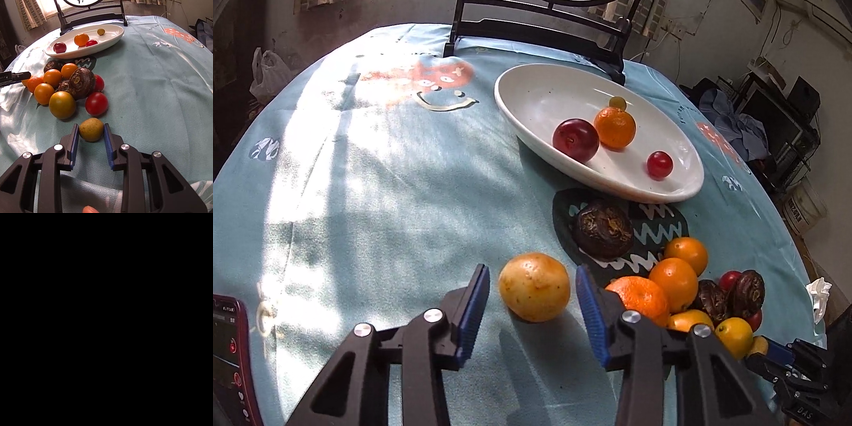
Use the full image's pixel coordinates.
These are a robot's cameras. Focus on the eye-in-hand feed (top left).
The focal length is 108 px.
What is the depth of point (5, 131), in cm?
15.8
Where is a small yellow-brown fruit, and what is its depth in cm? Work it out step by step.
Position in the image: (91, 129)
Edges: (91, 117), (91, 142)
Apparent size = 142 − 117 = 25 px
Real size ≈ 2.8 cm
Distance = focal length × real size / apparent size = 108 × 2.8 / 25 = 12.1 cm
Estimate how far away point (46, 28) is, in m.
1.099
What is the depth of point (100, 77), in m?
0.162
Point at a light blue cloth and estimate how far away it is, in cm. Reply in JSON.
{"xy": [163, 90], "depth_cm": 13.9}
